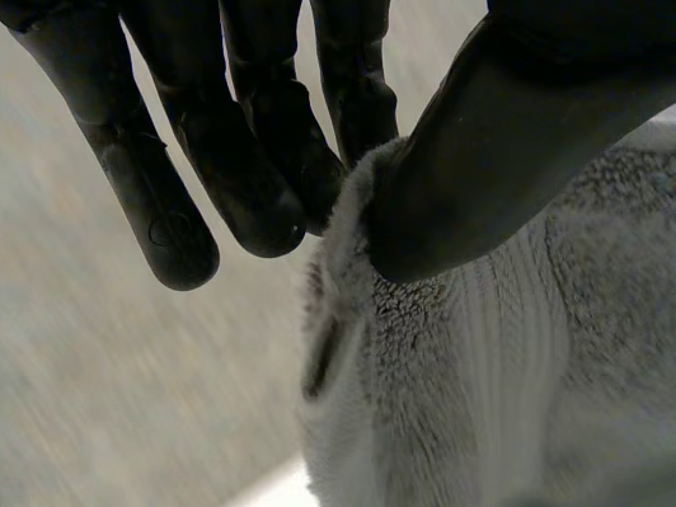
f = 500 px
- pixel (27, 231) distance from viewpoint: 581mm
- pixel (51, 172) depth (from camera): 591mm
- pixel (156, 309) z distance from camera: 624mm
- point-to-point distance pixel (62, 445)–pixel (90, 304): 174mm
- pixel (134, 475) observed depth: 606mm
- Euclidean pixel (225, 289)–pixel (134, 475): 261mm
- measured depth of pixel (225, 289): 652mm
